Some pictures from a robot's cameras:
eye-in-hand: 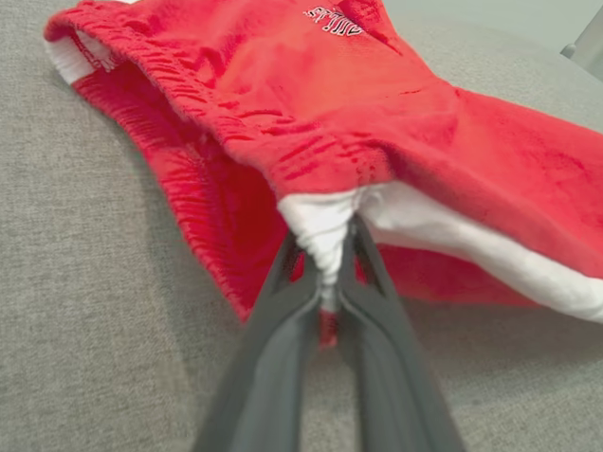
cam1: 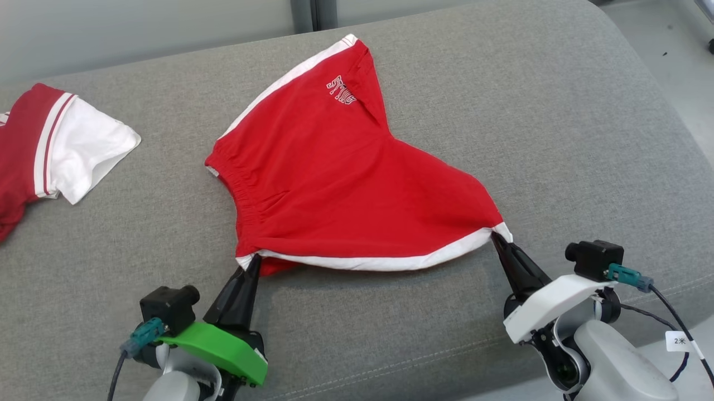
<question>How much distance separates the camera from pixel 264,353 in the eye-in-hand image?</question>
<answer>about 6.8 centimetres</answer>
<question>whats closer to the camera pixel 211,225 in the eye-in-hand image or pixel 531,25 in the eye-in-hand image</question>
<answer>pixel 211,225 in the eye-in-hand image</answer>
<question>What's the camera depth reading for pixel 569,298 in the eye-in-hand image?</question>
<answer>about 14.5 centimetres</answer>
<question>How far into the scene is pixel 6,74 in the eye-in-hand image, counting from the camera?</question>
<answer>about 19.0 centimetres</answer>
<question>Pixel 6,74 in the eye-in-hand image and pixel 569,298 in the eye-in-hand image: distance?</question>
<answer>about 23.0 centimetres</answer>
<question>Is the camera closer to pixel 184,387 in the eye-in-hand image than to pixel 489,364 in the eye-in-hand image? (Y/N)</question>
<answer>Y</answer>
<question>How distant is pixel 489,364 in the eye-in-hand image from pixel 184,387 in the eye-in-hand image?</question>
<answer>about 11.7 centimetres</answer>
